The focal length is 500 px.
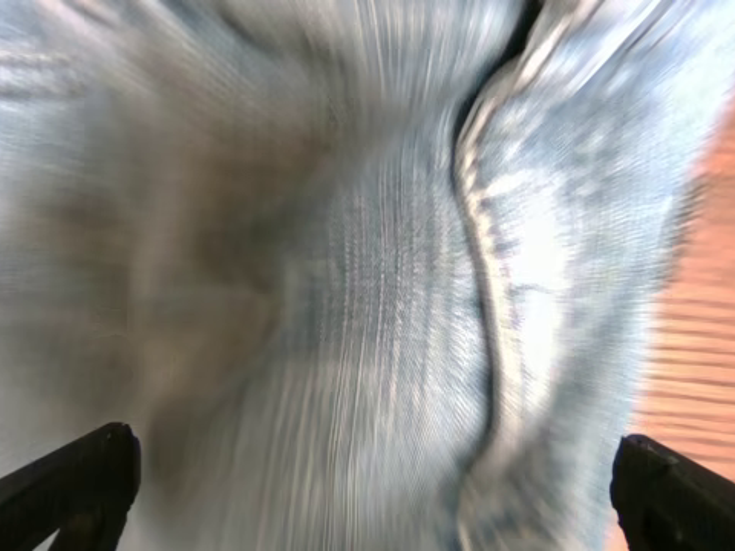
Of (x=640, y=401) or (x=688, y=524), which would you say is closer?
(x=688, y=524)

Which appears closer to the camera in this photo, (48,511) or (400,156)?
(48,511)

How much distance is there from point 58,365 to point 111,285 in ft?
0.088

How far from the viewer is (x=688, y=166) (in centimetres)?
13.7

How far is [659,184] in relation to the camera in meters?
0.137

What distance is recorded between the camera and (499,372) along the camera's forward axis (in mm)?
136

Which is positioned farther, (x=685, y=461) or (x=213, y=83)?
(x=213, y=83)

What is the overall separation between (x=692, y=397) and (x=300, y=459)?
11.2cm

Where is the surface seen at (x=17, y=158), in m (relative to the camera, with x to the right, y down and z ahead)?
(-0.097, -0.032, 0.139)

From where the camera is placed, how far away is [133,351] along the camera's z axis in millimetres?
139

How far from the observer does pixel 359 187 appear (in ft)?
0.450

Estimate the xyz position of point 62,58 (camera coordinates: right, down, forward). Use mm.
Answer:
(-84, -60, 138)

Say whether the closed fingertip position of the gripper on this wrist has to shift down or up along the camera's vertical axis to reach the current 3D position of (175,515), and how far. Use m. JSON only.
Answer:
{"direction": "down", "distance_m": 0.032}

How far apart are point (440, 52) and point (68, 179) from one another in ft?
0.355

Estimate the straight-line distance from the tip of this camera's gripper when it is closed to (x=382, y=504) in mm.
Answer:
53

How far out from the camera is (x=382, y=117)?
13.6 centimetres

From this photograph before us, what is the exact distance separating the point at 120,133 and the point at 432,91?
0.087 metres

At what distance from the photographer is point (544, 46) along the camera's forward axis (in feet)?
0.439

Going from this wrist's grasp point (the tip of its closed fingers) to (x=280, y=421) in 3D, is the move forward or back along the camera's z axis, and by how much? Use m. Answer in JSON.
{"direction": "forward", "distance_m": 0.043}

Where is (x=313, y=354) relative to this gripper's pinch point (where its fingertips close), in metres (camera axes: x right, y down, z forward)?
(-0.016, -0.012, 0.043)

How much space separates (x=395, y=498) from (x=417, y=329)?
0.157 ft

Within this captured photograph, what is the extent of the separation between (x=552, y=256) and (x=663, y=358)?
4.4 cm

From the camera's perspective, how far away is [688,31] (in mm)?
136

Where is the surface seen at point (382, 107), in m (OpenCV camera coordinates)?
(0.004, -0.046, 0.136)

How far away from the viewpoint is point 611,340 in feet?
0.452
